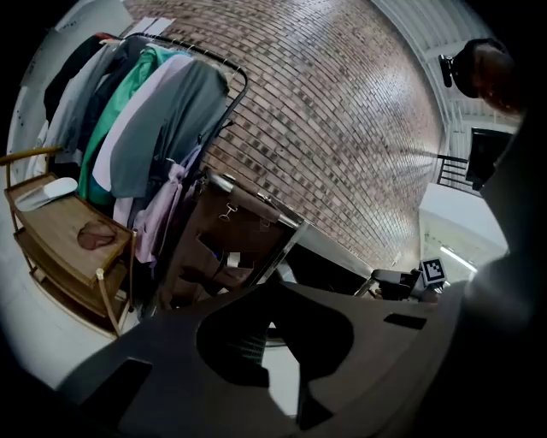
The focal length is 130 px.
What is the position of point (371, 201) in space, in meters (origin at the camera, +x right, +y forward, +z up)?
(1.071, 1.172, 0.158)

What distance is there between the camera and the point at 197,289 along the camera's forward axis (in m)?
0.420

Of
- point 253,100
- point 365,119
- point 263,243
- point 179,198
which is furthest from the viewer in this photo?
point 365,119

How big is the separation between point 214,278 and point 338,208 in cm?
108.4

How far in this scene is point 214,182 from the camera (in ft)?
1.046

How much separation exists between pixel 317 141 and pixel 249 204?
80.9 cm

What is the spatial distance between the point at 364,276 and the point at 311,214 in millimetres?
599

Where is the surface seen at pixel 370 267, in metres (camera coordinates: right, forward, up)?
(0.621, 0.658, -0.320)

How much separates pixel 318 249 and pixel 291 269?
33.1 centimetres

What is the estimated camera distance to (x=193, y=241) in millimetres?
359

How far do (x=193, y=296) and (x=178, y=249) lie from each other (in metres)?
0.230

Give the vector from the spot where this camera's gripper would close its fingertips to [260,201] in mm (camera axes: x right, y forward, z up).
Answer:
(-38, 243, 94)

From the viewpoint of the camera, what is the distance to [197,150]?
48.2 centimetres

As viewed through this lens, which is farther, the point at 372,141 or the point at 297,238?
the point at 372,141

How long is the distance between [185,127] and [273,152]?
21.02 inches

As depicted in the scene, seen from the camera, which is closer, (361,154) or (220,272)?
(220,272)

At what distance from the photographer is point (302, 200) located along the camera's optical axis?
960 millimetres

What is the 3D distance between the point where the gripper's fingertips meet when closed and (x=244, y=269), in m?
0.294

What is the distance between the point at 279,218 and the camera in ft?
1.255

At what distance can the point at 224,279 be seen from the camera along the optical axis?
404 mm

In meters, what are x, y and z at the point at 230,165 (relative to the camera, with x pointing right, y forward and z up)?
(-0.253, 0.753, 0.316)

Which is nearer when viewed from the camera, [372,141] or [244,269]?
[244,269]

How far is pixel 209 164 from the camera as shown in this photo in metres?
0.719

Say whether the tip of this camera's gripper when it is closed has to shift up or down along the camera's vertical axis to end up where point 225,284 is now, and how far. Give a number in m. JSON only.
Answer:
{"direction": "down", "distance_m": 0.192}

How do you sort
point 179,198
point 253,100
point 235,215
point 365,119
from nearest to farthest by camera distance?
point 235,215 → point 179,198 → point 253,100 → point 365,119

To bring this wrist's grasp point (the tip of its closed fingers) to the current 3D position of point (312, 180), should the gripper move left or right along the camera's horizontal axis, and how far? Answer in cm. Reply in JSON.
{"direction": "right", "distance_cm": 30.1}

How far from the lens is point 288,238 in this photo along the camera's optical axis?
0.413 m
